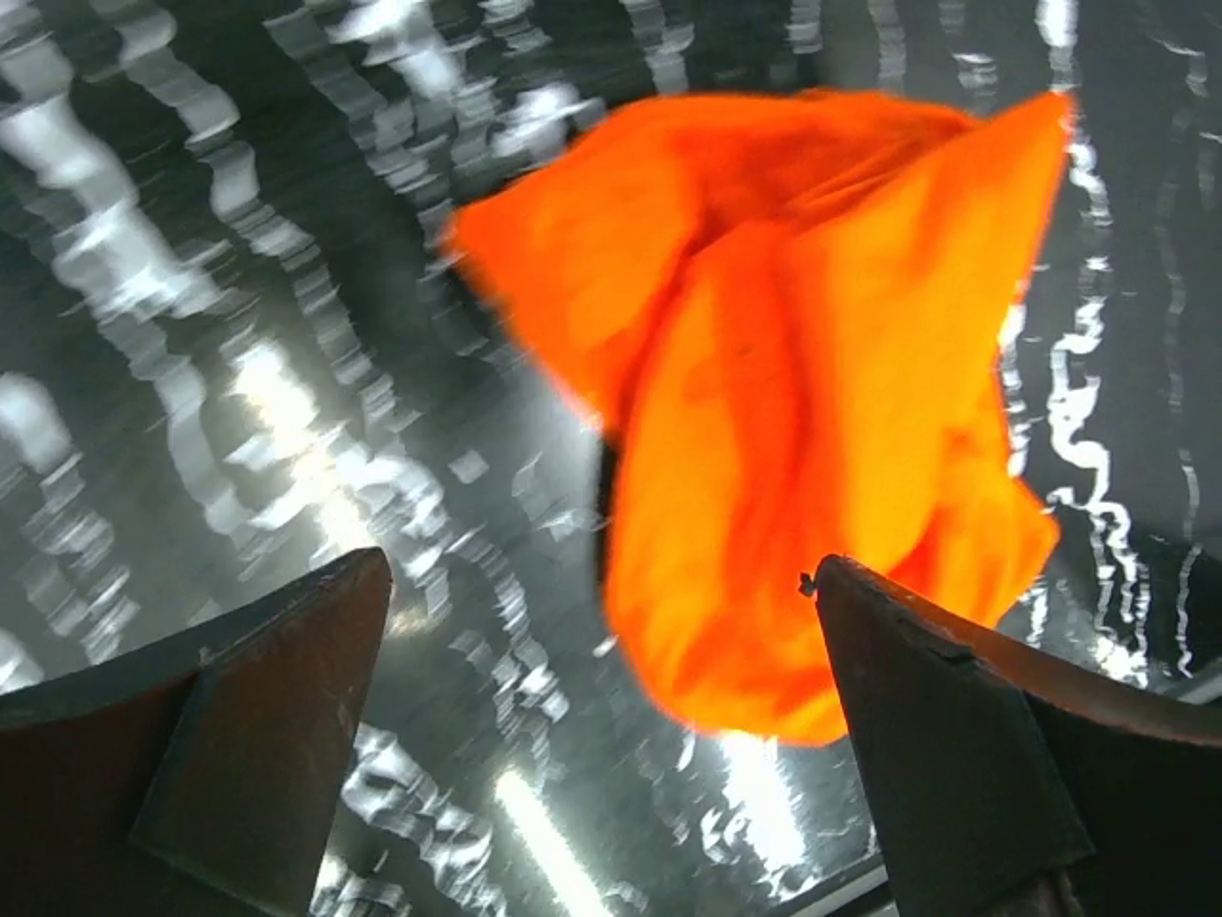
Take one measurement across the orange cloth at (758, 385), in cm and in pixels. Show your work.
Real span ≈ 21.6 cm
Endpoints: (756, 732), (761, 98)
Span in pixels = sqrt((761 - 756)^2 + (732 - 98)^2) = 634 px
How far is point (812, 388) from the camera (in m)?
0.212
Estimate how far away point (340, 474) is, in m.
0.250
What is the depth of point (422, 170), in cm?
22.6
